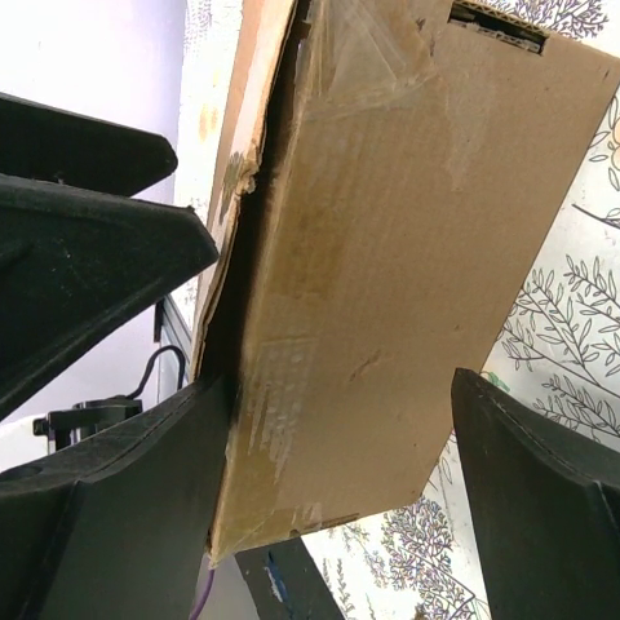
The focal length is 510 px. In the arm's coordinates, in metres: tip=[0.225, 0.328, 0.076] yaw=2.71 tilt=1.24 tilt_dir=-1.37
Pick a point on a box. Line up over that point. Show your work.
Box: pixel (412, 194)
Spot straight below the gripper: (343, 380)
Error right in the picture ≈ 0.030 m
Error up in the picture ≈ 0.050 m
Picture right, in the arm's axes = (cos(yaw), sin(yaw)) = (cos(2.71), sin(2.71)) = (-0.908, 0.418)
Picture up, in the arm's axes = (-sin(yaw), cos(yaw)) = (-0.418, -0.908)
Move = error right * picture right + error up * picture up = 0.030 * (-0.908, 0.418) + 0.050 * (-0.418, -0.908) = (-0.048, -0.033) m
Goal = tip + move = (0.225, 0.328) + (-0.048, -0.033) = (0.177, 0.295) m
Length of the move = sqrt((-0.048)^2 + (-0.033)^2) = 0.058 m
Already lined up (within 0.02 m)? 0.058 >= 0.02, so no
